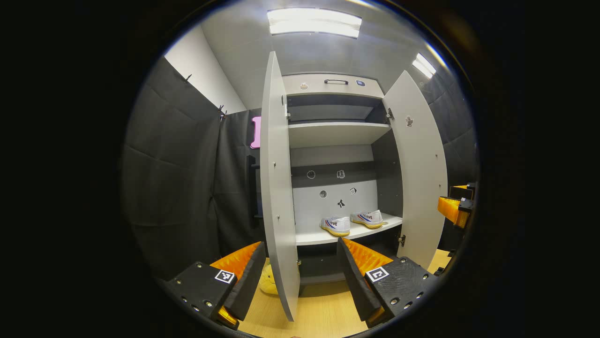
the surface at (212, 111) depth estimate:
1.179 metres
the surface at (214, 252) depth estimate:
0.999 metres
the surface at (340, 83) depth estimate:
0.466 metres
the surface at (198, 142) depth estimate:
1.033 metres
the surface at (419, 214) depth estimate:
0.332 metres
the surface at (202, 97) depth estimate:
1.008 metres
